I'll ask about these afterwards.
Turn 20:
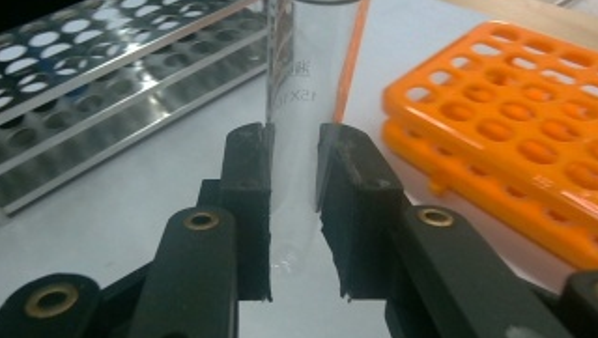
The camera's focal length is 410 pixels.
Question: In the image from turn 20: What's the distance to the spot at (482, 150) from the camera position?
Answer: Approx. 214 mm.

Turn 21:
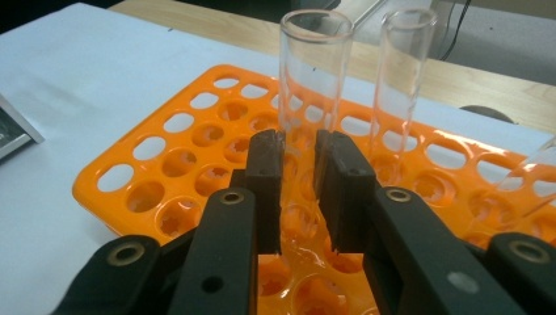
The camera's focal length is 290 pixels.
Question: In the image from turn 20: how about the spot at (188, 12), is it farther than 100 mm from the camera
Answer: Yep.

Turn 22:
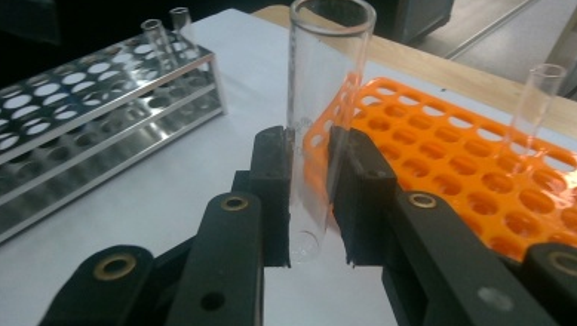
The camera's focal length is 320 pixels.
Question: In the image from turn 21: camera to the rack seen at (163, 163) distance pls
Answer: Approx. 143 mm.

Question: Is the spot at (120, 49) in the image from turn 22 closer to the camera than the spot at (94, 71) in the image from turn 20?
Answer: Nope.

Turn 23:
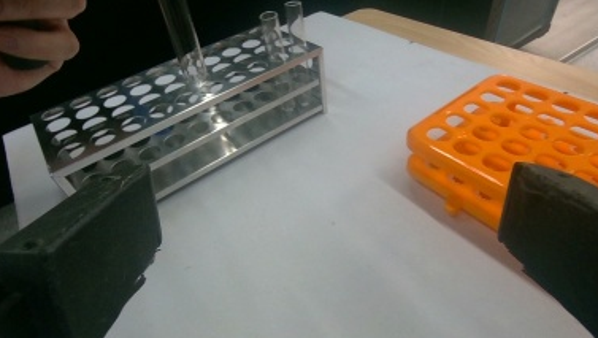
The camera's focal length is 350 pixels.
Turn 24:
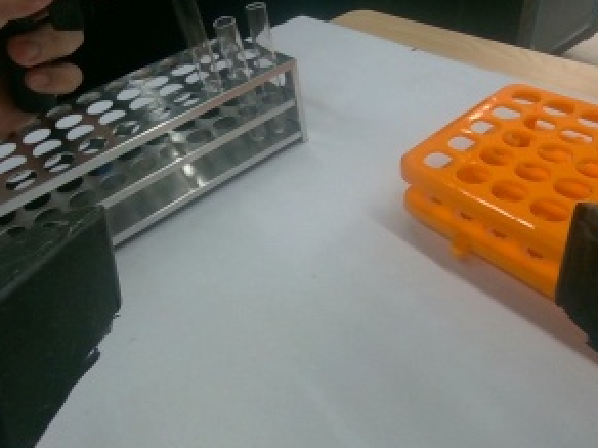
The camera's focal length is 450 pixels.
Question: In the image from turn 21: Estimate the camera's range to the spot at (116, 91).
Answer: Approx. 273 mm.

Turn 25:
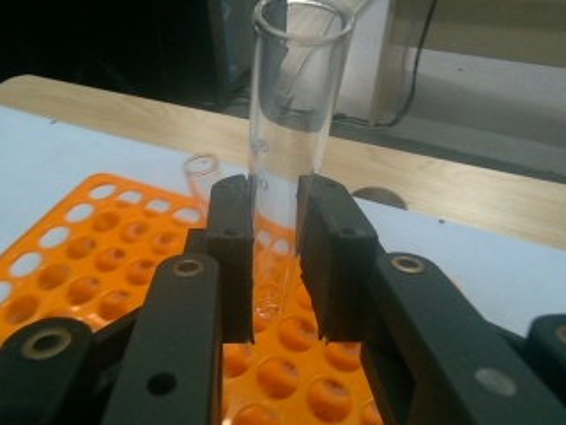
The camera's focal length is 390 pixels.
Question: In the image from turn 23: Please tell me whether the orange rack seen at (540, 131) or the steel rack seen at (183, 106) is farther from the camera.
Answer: The steel rack.

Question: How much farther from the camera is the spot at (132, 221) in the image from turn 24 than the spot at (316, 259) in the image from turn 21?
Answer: 208 mm.

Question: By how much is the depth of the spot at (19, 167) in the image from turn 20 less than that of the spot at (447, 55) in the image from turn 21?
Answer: 1081 mm.

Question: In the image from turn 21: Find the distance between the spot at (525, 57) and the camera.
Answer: Approx. 1413 mm.

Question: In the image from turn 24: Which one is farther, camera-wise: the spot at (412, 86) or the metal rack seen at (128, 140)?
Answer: The spot at (412, 86).

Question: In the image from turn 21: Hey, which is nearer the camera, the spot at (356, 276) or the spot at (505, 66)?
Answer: The spot at (356, 276).

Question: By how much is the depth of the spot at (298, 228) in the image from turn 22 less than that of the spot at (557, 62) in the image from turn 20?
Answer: 163 mm.

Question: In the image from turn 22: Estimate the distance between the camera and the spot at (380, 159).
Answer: Approx. 86 mm.

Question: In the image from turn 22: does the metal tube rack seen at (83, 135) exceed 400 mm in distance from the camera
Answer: Nope.

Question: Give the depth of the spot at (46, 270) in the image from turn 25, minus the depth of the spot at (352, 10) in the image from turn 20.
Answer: 140 mm.

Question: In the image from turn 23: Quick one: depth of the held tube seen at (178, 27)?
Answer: Approx. 275 mm.

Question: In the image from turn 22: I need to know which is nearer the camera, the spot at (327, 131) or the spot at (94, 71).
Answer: The spot at (327, 131).

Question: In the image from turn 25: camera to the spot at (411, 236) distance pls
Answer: Approx. 285 mm.

